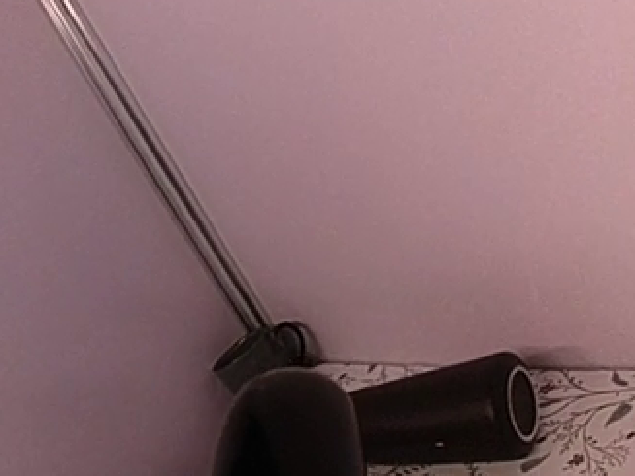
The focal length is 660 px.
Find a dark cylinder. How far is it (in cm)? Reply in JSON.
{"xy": [467, 412], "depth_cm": 54.0}
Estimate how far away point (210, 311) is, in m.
0.90
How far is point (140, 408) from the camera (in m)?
0.82
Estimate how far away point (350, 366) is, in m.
0.86
